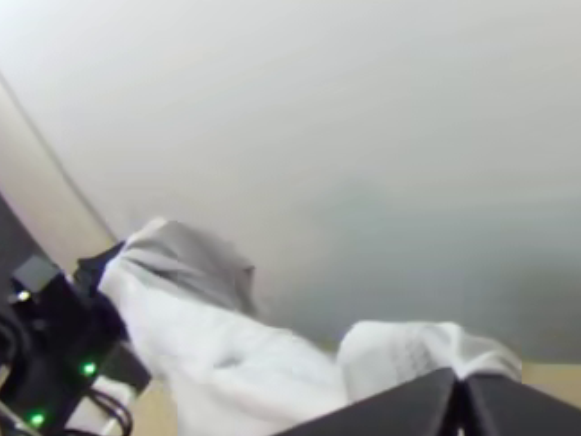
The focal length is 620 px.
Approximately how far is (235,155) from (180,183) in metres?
0.171

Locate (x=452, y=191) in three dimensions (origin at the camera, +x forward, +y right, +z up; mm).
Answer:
(616, 166, 28)

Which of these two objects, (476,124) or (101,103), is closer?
(476,124)

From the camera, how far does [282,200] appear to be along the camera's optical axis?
31.71 inches

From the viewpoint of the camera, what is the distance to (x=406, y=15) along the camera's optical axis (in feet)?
1.690

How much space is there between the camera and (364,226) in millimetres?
740

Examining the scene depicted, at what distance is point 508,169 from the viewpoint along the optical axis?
1.818 feet

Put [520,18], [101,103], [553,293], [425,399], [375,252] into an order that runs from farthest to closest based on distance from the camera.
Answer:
[101,103] → [375,252] → [553,293] → [520,18] → [425,399]

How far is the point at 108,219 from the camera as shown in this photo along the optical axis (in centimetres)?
122.4

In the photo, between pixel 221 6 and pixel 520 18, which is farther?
pixel 221 6

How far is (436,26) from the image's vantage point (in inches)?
19.82

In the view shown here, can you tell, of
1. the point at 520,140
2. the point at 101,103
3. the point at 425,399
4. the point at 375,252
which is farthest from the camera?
the point at 101,103

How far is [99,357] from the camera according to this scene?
0.451 metres

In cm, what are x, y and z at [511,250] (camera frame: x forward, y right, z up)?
(61.9, 23.2, -3.4)

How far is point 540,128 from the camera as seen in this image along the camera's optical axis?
1.652 ft

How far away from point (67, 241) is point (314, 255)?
90.0 centimetres

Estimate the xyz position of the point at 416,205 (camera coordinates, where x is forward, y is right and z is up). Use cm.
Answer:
(66.0, 13.7, 1.4)

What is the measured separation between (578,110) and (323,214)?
37.3cm

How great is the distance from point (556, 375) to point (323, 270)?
41.1 centimetres

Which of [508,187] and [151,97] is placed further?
[151,97]

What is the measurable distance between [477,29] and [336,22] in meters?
0.146

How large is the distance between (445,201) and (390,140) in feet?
0.286

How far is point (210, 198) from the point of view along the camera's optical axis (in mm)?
913
